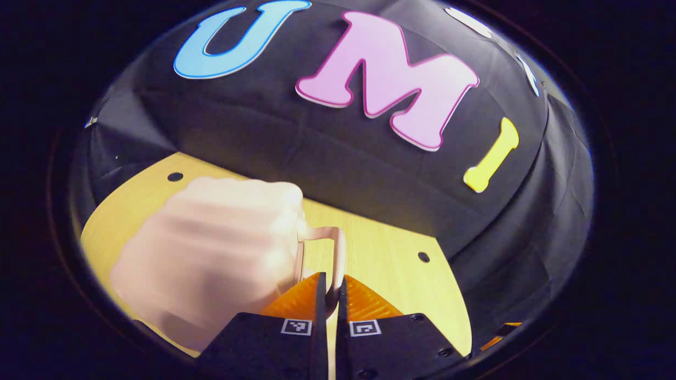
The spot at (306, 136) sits 14.7 inches from the camera.
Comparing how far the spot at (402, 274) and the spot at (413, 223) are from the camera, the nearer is the spot at (402, 274).
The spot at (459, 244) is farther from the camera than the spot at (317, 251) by 9.8 inches.
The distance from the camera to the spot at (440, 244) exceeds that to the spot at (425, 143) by 12.7 inches.
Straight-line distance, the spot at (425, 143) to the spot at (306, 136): 10.9 inches.
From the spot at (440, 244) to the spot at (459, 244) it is 4.6 inches.
